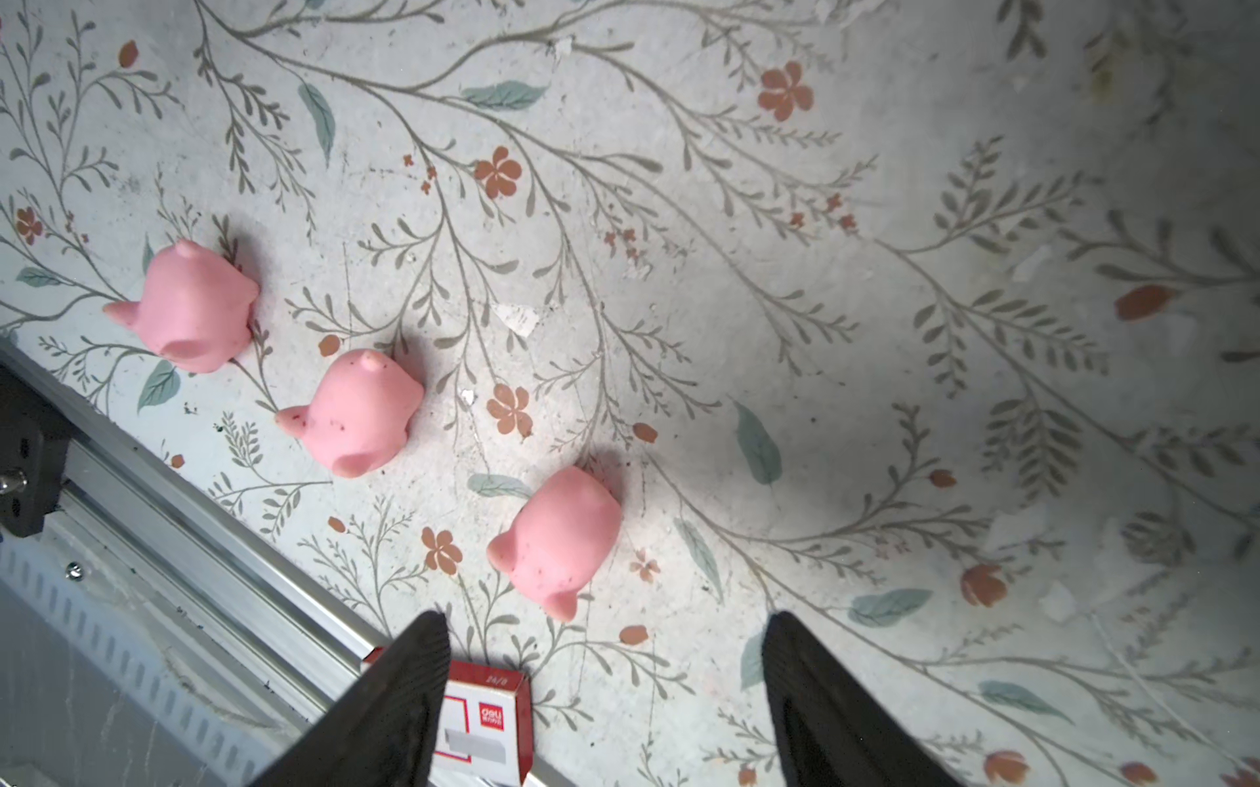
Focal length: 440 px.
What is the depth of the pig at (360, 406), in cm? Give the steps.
Physical size ≈ 4.0 cm
Opposite edges: (314, 458), (398, 365)
Size in the image = √((398 - 314)² + (458 - 365)²) = 125 px
Distance from the camera = focal length × physical size / size in the image = 440 × 4.0 / 125 = 14.1 cm
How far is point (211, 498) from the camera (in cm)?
20.1
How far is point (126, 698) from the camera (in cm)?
23.7
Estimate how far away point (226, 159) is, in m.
0.170
